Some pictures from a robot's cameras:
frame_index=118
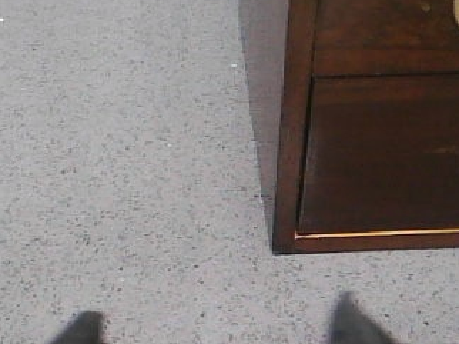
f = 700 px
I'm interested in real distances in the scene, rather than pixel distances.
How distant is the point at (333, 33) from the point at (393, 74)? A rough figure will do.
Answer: 4 centimetres
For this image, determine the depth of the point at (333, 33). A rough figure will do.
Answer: 30 centimetres
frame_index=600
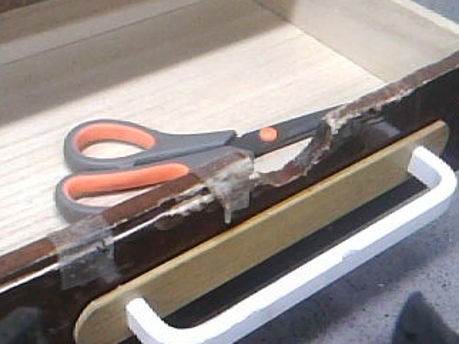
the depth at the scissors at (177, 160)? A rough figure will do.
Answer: 35 centimetres
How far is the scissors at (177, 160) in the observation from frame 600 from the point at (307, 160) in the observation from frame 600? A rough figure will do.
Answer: 9 centimetres
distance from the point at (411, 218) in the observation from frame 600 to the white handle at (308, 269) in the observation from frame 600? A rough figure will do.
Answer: 5 centimetres
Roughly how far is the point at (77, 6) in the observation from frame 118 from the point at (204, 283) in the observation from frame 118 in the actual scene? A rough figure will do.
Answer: 33 centimetres
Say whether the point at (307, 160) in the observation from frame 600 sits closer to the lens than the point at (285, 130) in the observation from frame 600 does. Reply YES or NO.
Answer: YES
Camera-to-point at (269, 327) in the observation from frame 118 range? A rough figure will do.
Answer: 35 centimetres
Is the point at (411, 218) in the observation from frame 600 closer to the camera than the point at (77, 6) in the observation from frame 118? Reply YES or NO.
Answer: YES
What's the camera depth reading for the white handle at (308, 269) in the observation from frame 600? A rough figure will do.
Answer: 27 centimetres
